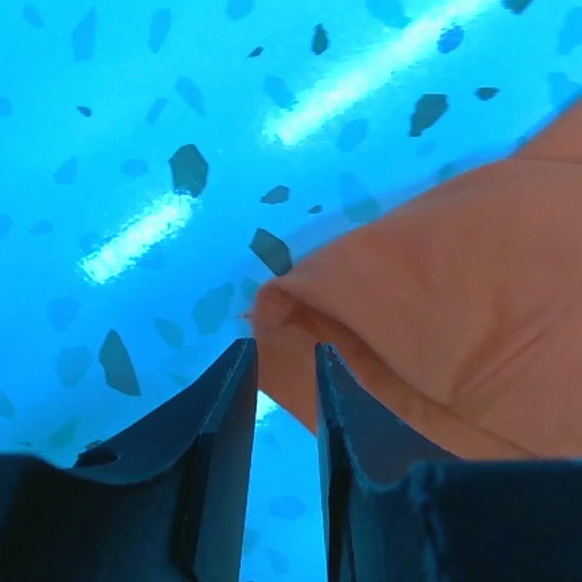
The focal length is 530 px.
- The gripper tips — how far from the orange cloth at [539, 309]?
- 108 millimetres
